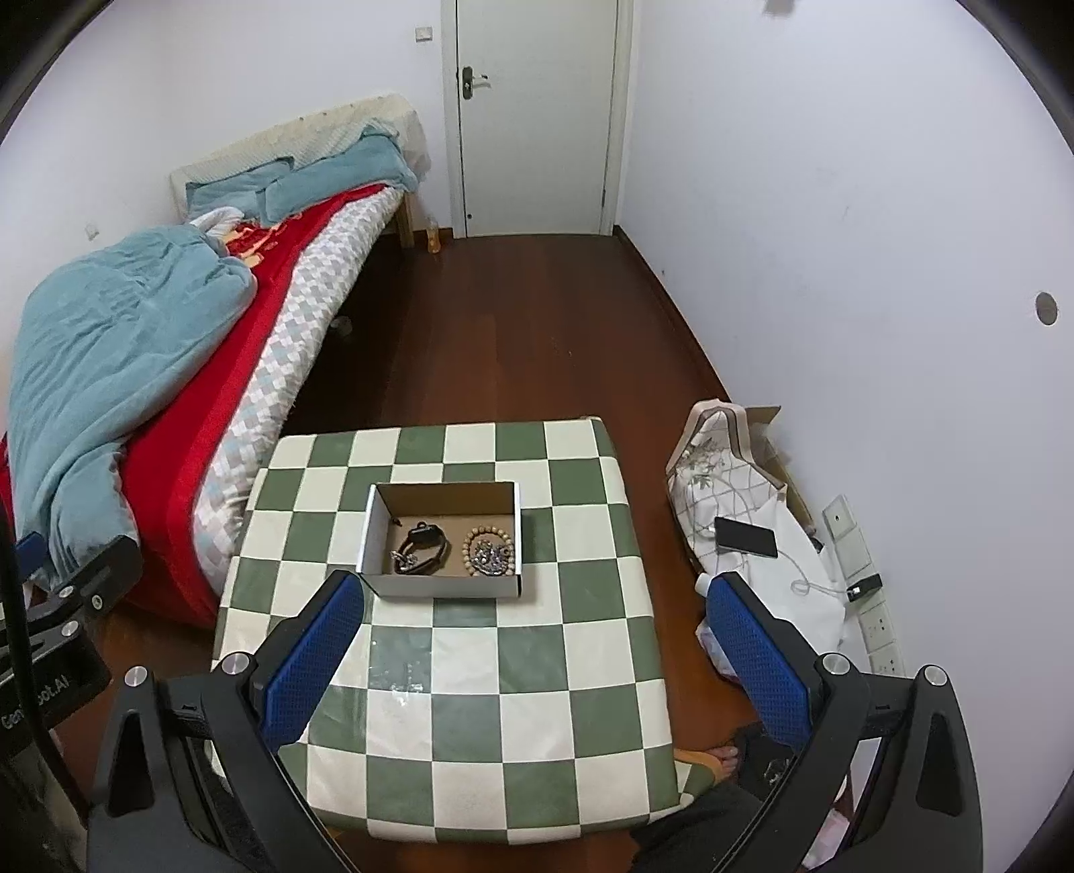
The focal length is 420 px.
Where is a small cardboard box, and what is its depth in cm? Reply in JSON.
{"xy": [460, 508], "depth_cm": 53.1}
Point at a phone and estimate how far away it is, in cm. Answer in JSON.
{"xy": [732, 534], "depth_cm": 78.9}
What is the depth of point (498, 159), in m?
1.810
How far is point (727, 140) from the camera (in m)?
0.915
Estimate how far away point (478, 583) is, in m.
0.435
